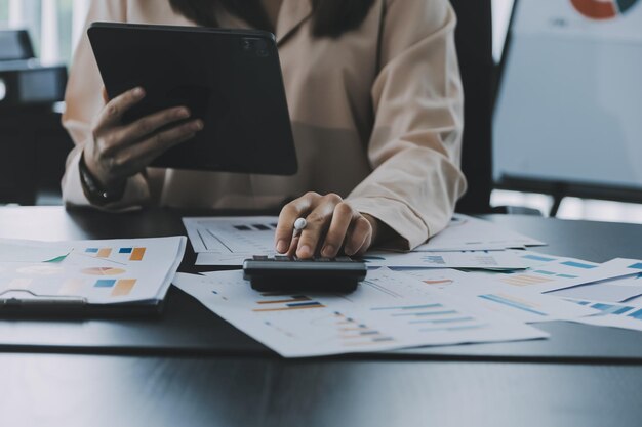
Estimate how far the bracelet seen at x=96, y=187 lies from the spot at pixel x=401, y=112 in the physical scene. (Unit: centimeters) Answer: Around 39.4 cm, point to point.
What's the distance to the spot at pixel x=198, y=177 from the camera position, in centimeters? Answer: Roughly 156.2 cm from the viewpoint.
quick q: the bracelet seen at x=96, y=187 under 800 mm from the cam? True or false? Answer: False
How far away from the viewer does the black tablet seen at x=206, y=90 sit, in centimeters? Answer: It's roughly 128.7 cm from the lens.
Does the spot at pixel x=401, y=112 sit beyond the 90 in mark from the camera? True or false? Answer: False
